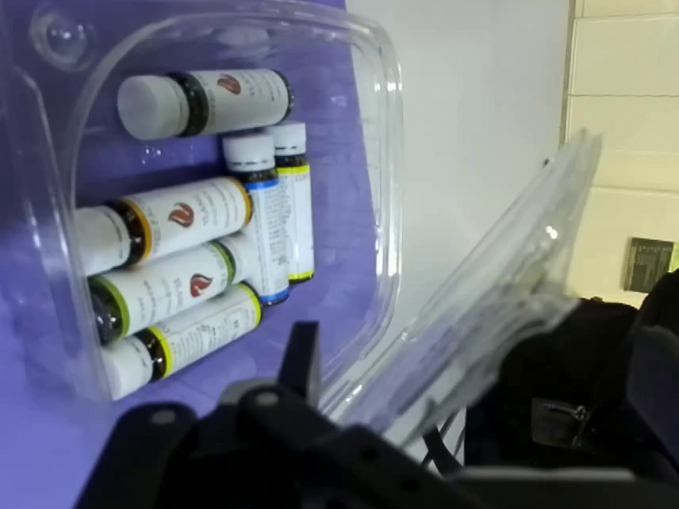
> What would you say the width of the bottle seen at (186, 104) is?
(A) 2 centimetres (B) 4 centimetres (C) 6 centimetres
A
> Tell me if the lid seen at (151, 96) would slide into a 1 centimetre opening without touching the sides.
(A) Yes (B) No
B
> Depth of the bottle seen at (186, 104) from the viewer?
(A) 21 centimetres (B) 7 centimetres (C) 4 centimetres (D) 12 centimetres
A
